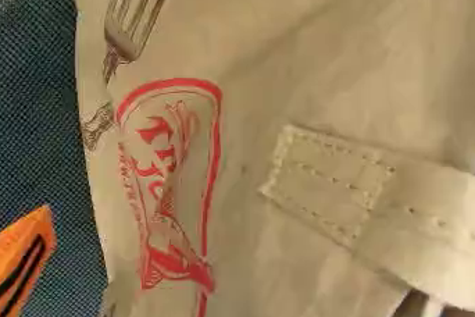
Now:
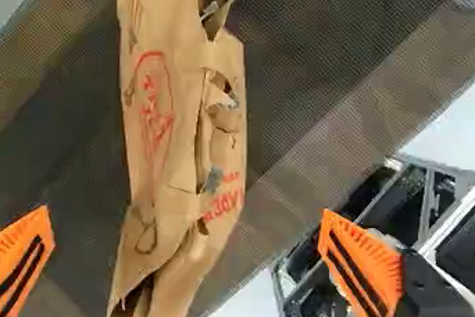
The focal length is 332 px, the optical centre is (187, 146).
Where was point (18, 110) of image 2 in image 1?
out of view
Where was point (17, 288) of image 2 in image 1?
on the gripper
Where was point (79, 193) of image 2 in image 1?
hidden
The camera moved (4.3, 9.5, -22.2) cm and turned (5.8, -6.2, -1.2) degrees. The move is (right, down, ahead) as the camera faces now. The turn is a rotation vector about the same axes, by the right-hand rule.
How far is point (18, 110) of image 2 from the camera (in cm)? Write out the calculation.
Match in image 1: out of view, so can't triangulate
Estimated depth ≈ 61.0 cm
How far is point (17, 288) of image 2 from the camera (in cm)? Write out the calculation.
Match in image 1: it moves with the camera, so can't triangulate
Estimated depth ≈ 14.0 cm
